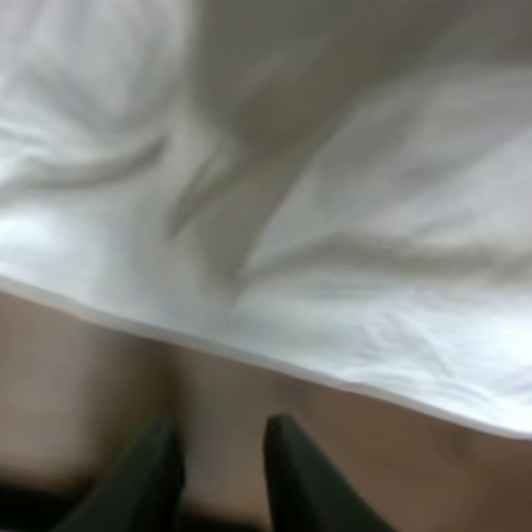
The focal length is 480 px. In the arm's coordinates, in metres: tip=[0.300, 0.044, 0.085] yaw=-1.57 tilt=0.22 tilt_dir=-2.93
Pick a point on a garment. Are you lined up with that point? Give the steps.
Garment: pixel (349, 191)
Spot straight below the gripper: (209, 199)
Offset right in the picture ≈ 0.050 m
Offset up in the picture ≈ 0.001 m
Picture right, in the arm's axes = (cos(yaw), sin(yaw)) = (cos(-1.57), sin(-1.57)) = (0.001, -1.000)
Picture up, in the arm's axes = (-sin(yaw), cos(yaw)) = (1.000, 0.001)
Move = offset right × picture right + offset up × picture up = 0.050 × (0.001, -1.000) + 0.001 × (1.000, 0.001) = (0.001, -0.050) m
Goal = tip + move = (0.300, 0.044) + (0.001, -0.050) = (0.301, -0.006) m
Distance to move = √(0.001² + (-0.050)²) = 0.050 m
Lined up (within 0.02 m)? 0.050 ≥ 0.02, so no
